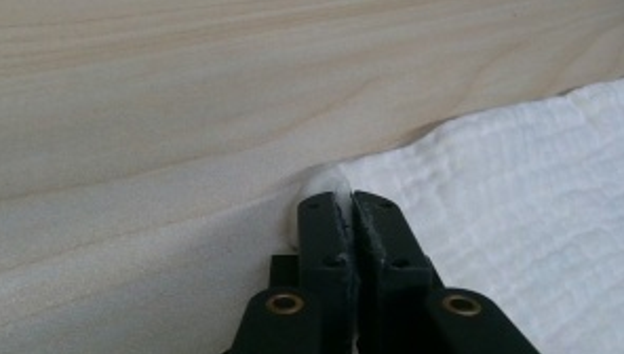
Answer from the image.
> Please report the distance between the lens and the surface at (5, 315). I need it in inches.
around 3.4 in
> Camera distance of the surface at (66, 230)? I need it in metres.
around 0.098 m
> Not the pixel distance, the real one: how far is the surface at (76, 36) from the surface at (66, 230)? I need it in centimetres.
around 5.5 cm
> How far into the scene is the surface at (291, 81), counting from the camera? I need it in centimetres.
around 14.0 cm
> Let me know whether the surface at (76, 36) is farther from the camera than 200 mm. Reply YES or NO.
NO
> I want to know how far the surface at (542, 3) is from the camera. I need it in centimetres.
around 21.8 cm
